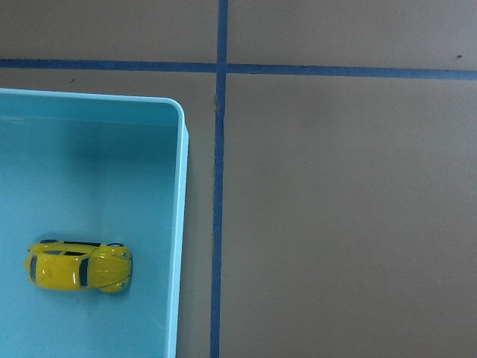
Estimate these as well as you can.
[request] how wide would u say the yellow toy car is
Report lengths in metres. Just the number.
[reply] 0.048
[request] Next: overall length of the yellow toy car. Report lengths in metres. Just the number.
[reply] 0.105
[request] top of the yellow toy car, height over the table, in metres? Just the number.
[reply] 0.043
